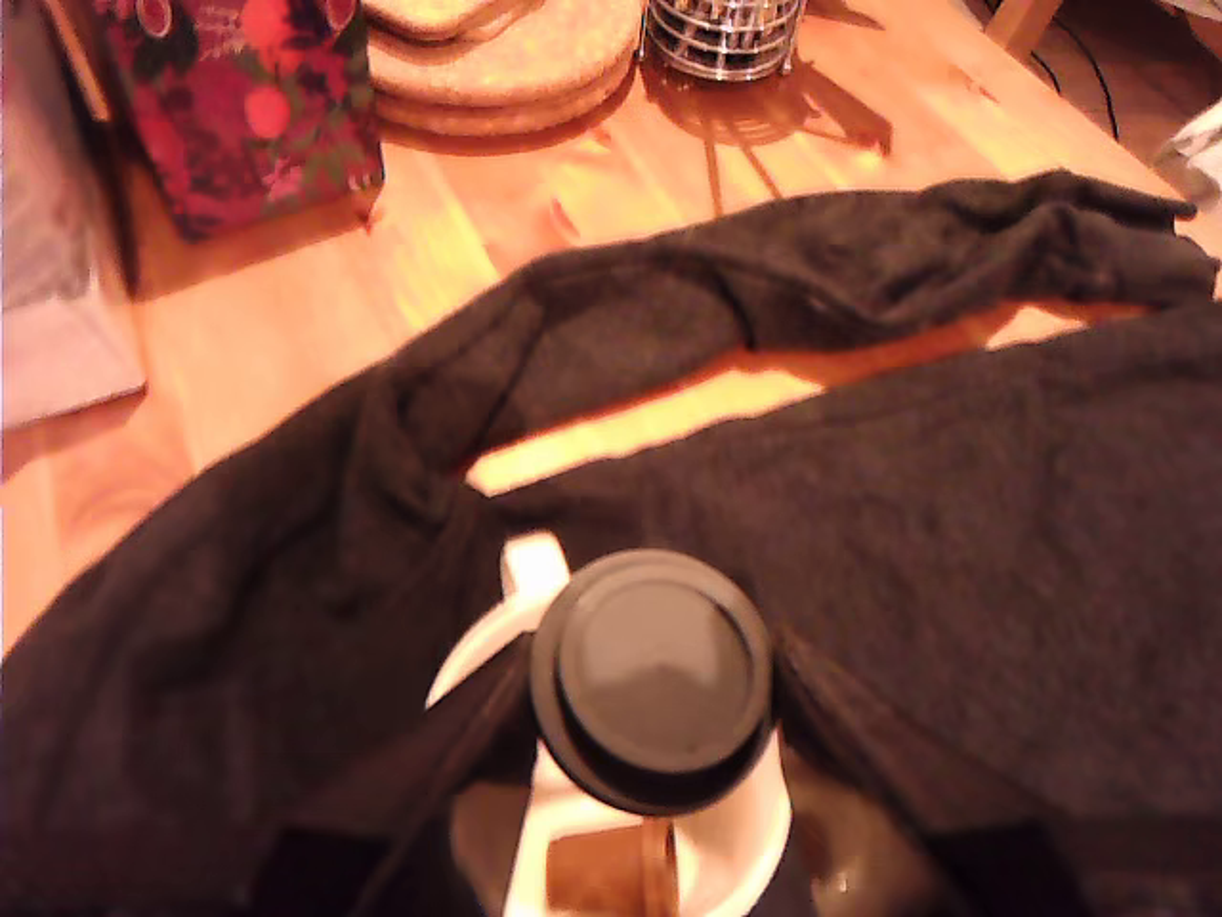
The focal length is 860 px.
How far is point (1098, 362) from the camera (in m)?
0.367
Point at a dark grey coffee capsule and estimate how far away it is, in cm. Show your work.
Location: (650, 673)
Edge pixels: (646, 548), (654, 816)
Size in the image = sqrt((654 - 646)**2 + (816 - 548)**2) = 268 px
Real size ~ 3.4 cm
Distance from the camera = focal length * real size / size in the image = 860 * 3.4 / 268 = 10.9 cm
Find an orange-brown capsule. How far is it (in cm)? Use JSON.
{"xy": [608, 872], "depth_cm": 22.4}
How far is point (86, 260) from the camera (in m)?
0.296
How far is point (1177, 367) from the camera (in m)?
0.371
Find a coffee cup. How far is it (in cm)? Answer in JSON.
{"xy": [512, 597], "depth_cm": 22.1}
